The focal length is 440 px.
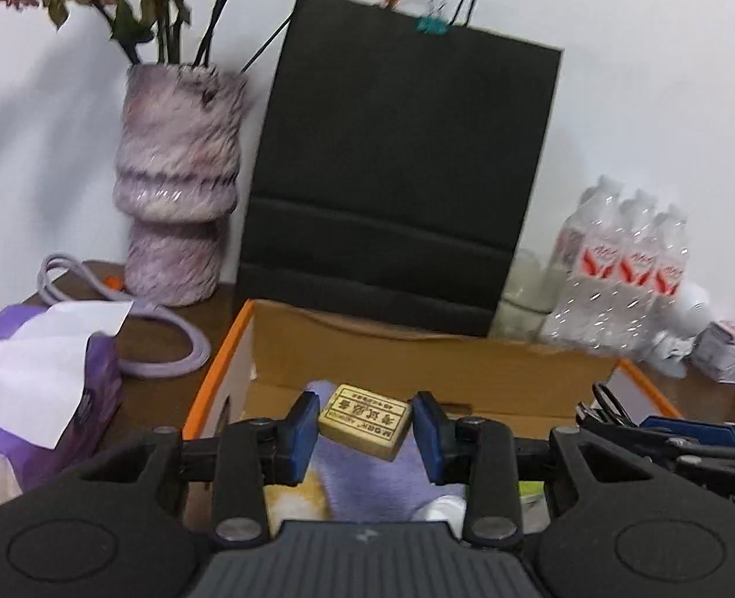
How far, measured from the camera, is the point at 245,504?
0.067 m

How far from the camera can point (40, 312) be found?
0.226m

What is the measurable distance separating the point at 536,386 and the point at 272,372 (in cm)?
22.5

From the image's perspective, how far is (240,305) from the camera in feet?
1.361

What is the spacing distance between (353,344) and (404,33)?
11.02 inches

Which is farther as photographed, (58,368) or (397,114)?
(397,114)

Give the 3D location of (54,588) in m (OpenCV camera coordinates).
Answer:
(-0.042, 0.039, 0.037)

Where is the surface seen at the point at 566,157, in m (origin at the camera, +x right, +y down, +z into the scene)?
(0.247, -0.175, 0.479)

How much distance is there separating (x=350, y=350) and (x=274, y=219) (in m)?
0.146

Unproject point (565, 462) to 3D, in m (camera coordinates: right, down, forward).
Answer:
(0.042, 0.035, 0.082)

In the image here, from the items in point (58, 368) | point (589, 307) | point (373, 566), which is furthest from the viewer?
point (589, 307)

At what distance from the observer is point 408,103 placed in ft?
1.185

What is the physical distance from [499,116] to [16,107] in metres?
0.637

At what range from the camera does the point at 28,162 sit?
0.457 metres

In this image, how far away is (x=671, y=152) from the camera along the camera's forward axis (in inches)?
18.50

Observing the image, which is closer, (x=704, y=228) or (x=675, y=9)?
(x=675, y=9)

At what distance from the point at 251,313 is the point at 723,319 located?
76.3 cm

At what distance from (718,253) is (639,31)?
369mm

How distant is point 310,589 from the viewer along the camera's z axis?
47 mm

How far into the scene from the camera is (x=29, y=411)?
156 mm

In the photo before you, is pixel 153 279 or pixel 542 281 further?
pixel 542 281

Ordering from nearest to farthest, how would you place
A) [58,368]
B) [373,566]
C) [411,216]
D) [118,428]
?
[373,566], [58,368], [118,428], [411,216]

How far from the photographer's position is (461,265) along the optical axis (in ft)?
1.337
